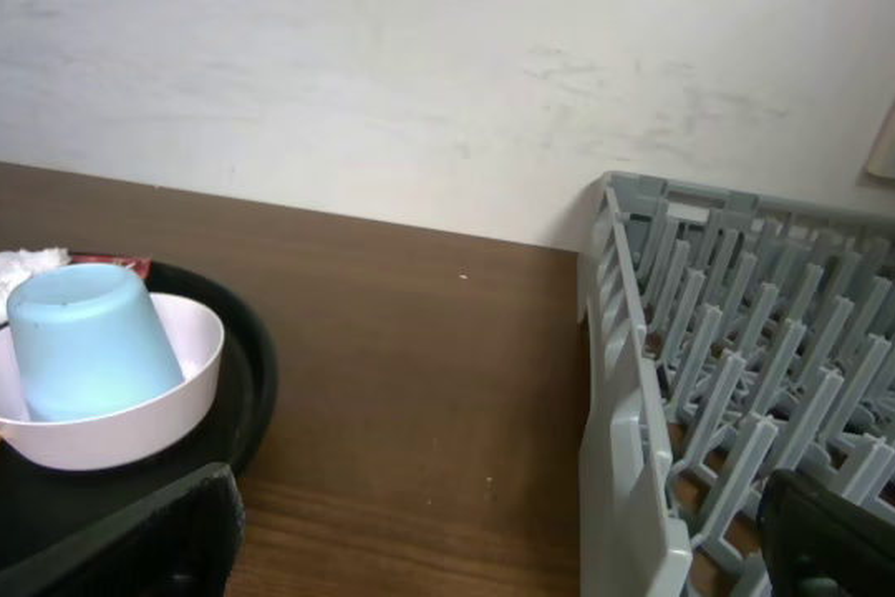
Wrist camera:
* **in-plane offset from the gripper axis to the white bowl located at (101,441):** Left by 7.9 inches, down by 4.3 inches
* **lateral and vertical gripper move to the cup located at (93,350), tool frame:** Left by 7.8 inches, down by 2.5 inches
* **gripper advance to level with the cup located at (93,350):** 6.1 inches
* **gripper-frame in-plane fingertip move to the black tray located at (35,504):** Left by 9.0 inches, down by 5.3 inches
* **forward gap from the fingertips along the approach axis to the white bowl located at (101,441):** 5.6 inches
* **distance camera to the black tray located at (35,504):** 10.5 inches
